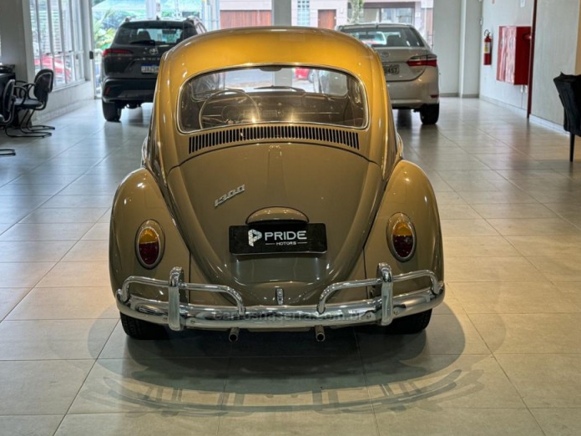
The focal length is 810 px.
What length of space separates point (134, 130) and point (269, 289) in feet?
31.0

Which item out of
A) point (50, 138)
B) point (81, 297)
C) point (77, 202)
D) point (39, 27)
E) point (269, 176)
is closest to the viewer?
point (269, 176)

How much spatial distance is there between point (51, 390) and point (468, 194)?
5172 millimetres

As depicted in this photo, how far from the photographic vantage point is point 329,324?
139 inches

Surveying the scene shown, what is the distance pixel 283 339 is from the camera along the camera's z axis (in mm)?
4283

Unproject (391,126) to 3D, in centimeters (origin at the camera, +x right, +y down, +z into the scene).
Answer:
(57, -51, 452)

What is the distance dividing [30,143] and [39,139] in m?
0.35

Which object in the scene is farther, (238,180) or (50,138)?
(50,138)

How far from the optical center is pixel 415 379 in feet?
12.4

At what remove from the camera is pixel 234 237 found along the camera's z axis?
3814 mm

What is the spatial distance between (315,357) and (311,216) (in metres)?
0.73

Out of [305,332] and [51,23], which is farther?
[51,23]

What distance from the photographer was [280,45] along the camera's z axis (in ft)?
15.6

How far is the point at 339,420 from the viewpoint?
11.1 ft

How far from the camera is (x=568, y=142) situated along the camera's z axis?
11033 mm

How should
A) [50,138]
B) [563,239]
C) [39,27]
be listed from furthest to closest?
[39,27] → [50,138] → [563,239]

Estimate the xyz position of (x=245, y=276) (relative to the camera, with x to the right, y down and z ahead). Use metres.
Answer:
(-0.21, 0.27, 3.74)

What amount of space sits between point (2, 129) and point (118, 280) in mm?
9936

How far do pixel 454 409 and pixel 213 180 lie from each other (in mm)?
1585

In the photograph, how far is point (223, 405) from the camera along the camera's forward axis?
3541 millimetres

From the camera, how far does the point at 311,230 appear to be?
3.82 meters

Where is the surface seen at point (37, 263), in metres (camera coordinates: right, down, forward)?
(-1.78, 0.32, 5.69)

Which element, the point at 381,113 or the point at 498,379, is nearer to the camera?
the point at 498,379
